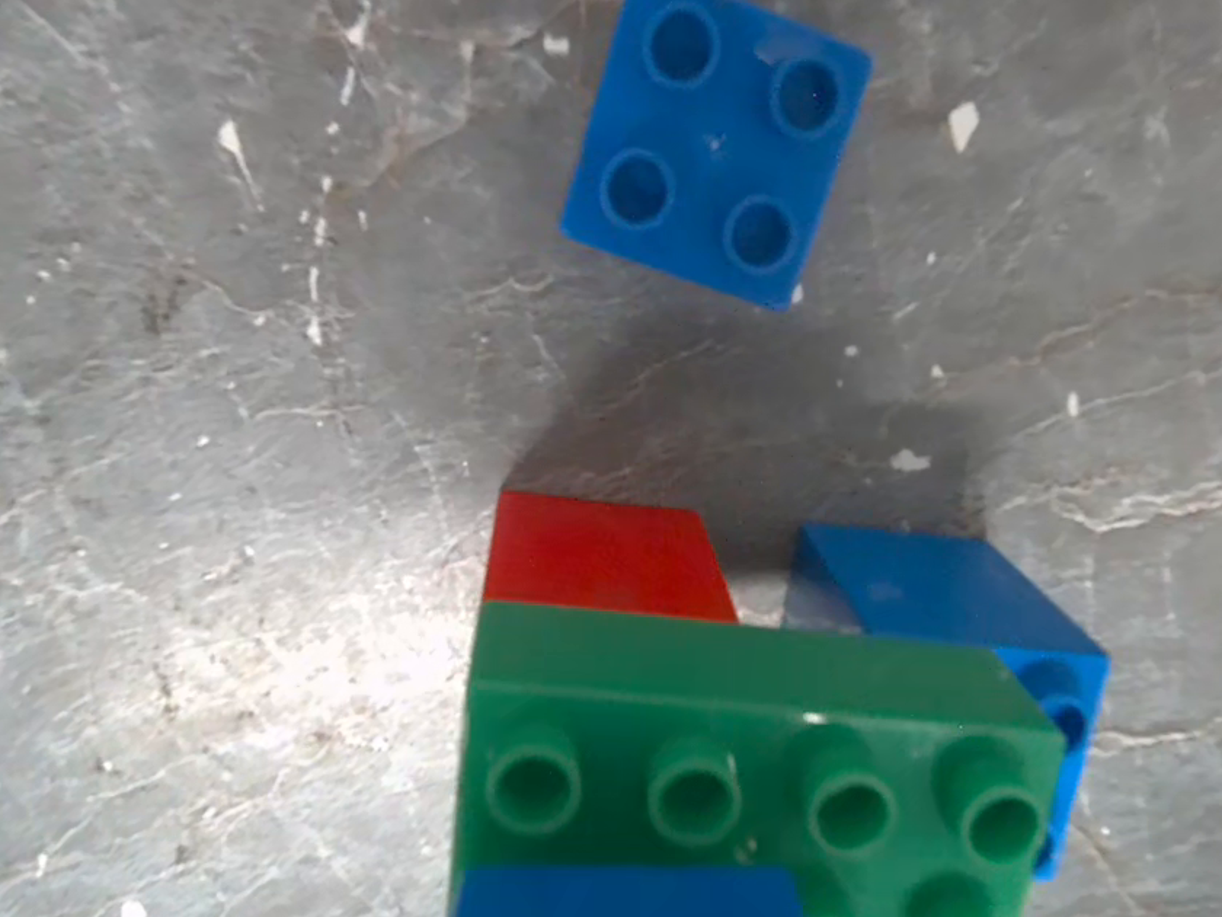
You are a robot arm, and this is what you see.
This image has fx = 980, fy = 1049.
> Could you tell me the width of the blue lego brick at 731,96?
1.2 in wide.
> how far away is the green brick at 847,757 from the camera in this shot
Roughly 3.9 in.
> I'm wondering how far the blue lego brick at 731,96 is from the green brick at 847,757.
About 2.9 in apart.
